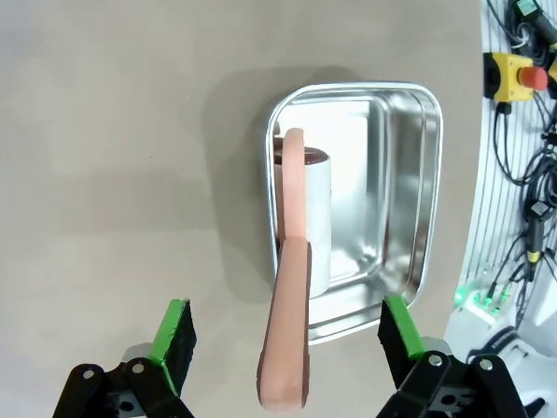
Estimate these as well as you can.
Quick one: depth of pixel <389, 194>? It's about 275 mm away.
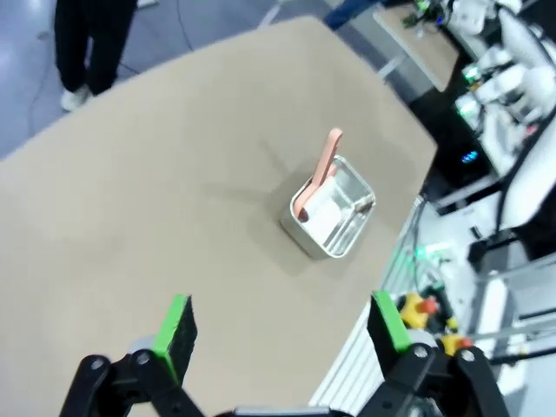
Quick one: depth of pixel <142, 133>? It's about 464 mm away.
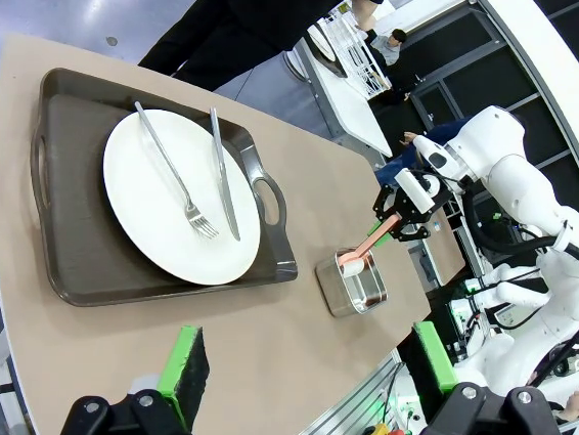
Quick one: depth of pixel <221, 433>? It's about 365 mm away.
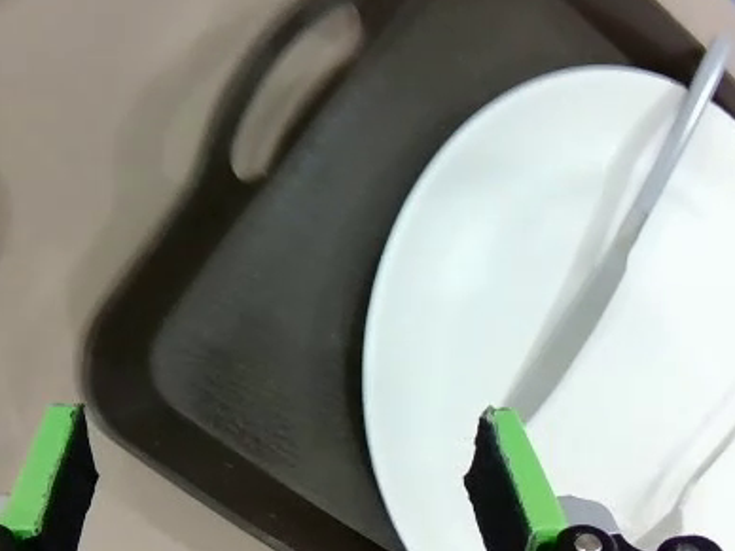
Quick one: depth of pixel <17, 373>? It's about 233 mm away.
